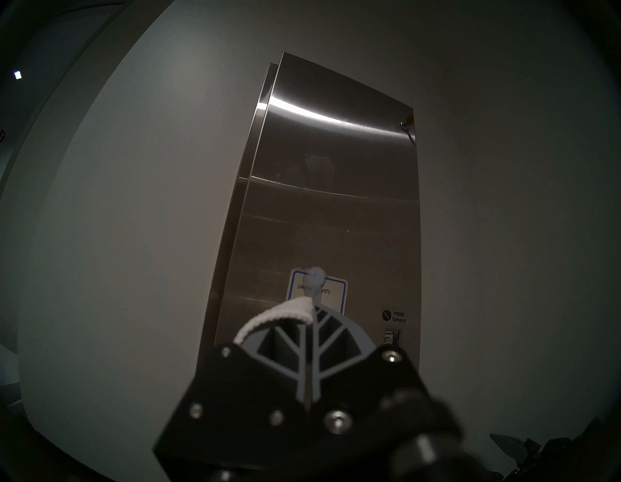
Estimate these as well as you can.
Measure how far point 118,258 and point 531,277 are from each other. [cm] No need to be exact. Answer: Approximately 80 centimeters
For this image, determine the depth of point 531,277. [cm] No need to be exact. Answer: Approximately 47 centimeters
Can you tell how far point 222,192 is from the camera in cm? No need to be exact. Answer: Approximately 36 centimeters
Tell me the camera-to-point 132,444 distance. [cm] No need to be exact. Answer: Approximately 23 centimeters
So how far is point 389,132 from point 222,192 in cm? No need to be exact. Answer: Approximately 33 centimeters
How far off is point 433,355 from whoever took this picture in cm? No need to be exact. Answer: Approximately 43 centimeters
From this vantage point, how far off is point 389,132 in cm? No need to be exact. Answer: Approximately 44 centimeters
